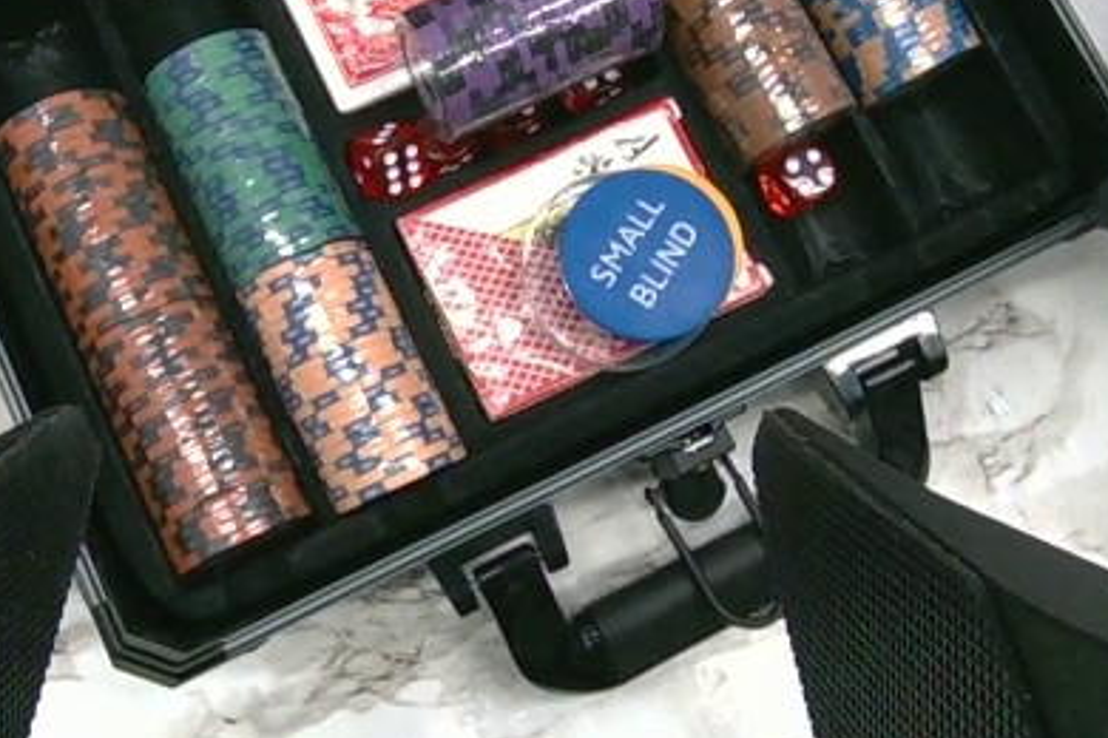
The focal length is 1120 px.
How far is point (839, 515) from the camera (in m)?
0.116
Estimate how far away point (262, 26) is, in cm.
33.7
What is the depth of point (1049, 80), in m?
0.334
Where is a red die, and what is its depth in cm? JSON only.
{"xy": [799, 180], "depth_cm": 33.6}
